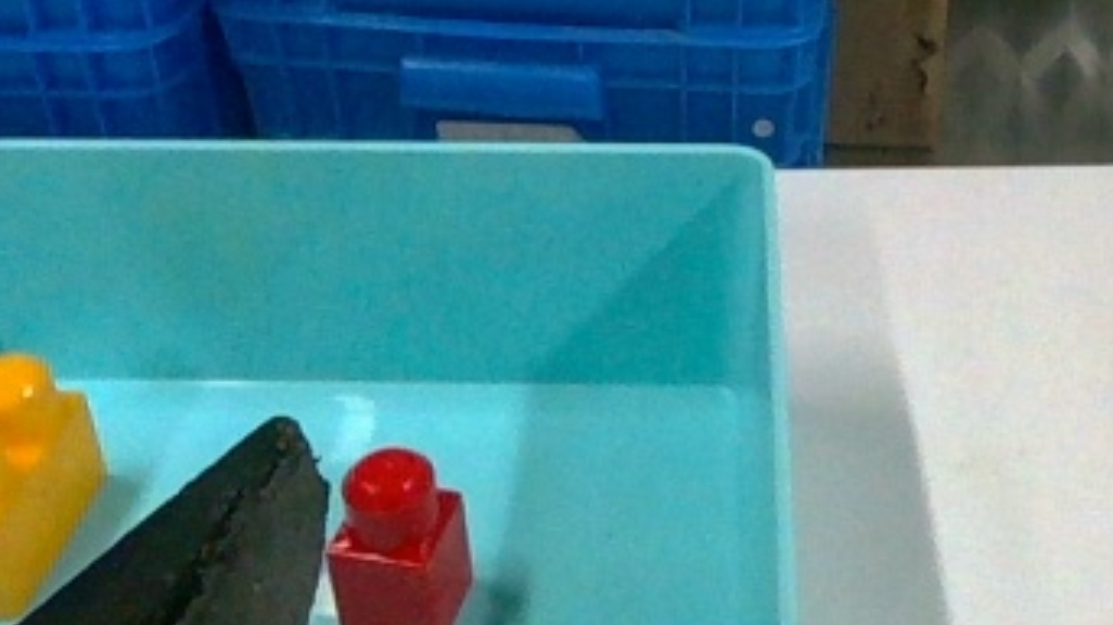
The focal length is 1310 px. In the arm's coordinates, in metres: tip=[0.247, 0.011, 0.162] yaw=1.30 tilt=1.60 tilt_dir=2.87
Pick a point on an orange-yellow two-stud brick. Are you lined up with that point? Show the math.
Orange-yellow two-stud brick: pixel (1, 483)
Where the gripper would land if it went straight down: below the picture
Gap right in the picture ~ -0.219 m
Gap up in the picture ~ 0.200 m
Picture right, in the arm's axes = (cos(yaw), sin(yaw)) = (cos(1.30), sin(1.30)) = (0.267, 0.964)
Picture up, in the arm's axes = (-sin(yaw), cos(yaw)) = (-0.964, 0.267)
Move = gap right * picture right + gap up * picture up = -0.219 * (0.267, 0.964) + 0.200 * (-0.964, 0.267) = (-0.251, -0.158) m
New position = tip + move = (0.247, 0.011) + (-0.251, -0.158) = (-0.004, -0.147) m
Distance to move = sqrt((-0.251)**2 + (-0.158)**2) = 0.297 m
Lined up (within 0.02 m)? 0.297 >= 0.02, so no
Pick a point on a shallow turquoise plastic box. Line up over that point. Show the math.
Shallow turquoise plastic box: pixel (551, 317)
Where the gripper would land if it went straight down: below the picture
Gap right in the picture ~ -0.075 m
Gap up in the picture ~ 0.303 m
Picture right, in the arm's axes = (cos(yaw), sin(yaw)) = (cos(1.30), sin(1.30)) = (0.267, 0.964)
Picture up, in the arm's axes = (-sin(yaw), cos(yaw)) = (-0.964, 0.267)
Move = gap right * picture right + gap up * picture up = -0.075 * (0.267, 0.964) + 0.303 * (-0.964, 0.267) = (-0.312, 0.009) m
New position = tip + move = (0.247, 0.011) + (-0.312, 0.009) = (-0.065, 0.020) m
Distance to move = sqrt((-0.312)**2 + 0.009**2) = 0.312 m
Lined up before the move (within 0.02 m)? 0.312 >= 0.02, so no
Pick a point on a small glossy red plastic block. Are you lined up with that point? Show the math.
Small glossy red plastic block: pixel (398, 555)
Where the gripper would land if it went straight down: below the picture
Gap right in the picture ~ -0.102 m
Gap up in the picture ~ 0.182 m
Picture right, in the arm's axes = (cos(yaw), sin(yaw)) = (cos(1.30), sin(1.30)) = (0.267, 0.964)
Picture up, in the arm's axes = (-sin(yaw), cos(yaw)) = (-0.964, 0.267)
Move = gap right * picture right + gap up * picture up = -0.102 * (0.267, 0.964) + 0.182 * (-0.964, 0.267) = (-0.203, -0.050) m
New position = tip + move = (0.247, 0.011) + (-0.203, -0.050) = (0.044, -0.039) m
Distance to move = sqrt((-0.203)**2 + (-0.050)**2) = 0.209 m
Lined up (within 0.02 m)? 0.209 >= 0.02, so no
